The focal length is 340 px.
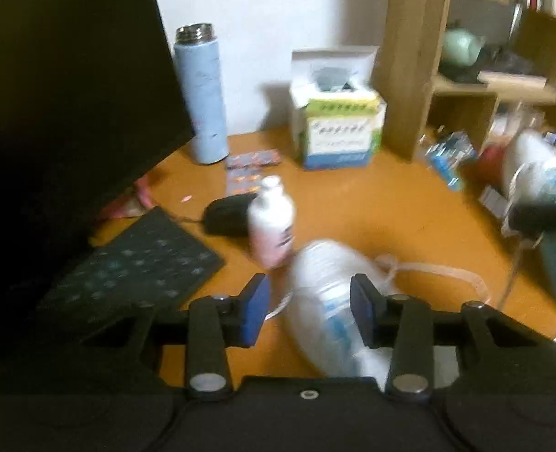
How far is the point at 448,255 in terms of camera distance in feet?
1.267

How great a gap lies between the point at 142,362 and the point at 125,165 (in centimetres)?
28.3

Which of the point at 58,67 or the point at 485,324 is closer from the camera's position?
the point at 485,324

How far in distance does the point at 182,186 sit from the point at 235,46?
243 millimetres

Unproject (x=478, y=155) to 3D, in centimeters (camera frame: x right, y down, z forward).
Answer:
(35.4, -12.3, 52.3)

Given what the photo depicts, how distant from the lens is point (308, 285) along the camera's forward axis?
0.981 ft

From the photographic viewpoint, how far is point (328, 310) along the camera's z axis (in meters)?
0.266

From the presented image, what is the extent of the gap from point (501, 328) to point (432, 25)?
444 millimetres

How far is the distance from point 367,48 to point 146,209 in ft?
1.327

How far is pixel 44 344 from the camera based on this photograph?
0.280m

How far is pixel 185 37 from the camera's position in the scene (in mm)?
393

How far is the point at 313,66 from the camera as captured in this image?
0.485 metres

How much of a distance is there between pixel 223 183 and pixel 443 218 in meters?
0.318

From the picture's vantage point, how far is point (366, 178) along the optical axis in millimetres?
496

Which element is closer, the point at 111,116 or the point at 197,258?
the point at 111,116

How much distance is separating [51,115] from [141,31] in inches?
4.91

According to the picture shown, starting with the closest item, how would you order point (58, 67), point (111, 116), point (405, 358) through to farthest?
1. point (405, 358)
2. point (58, 67)
3. point (111, 116)

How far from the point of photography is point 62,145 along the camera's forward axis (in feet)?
0.807

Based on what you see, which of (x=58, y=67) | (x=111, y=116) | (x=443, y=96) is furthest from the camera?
(x=443, y=96)

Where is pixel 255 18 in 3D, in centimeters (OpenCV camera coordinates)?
(-4.2, -32.8, 47.2)

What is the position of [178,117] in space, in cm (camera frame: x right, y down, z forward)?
(-11.1, -11.7, 35.2)

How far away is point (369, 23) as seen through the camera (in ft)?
1.655

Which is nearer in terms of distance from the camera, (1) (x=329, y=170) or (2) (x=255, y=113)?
(1) (x=329, y=170)
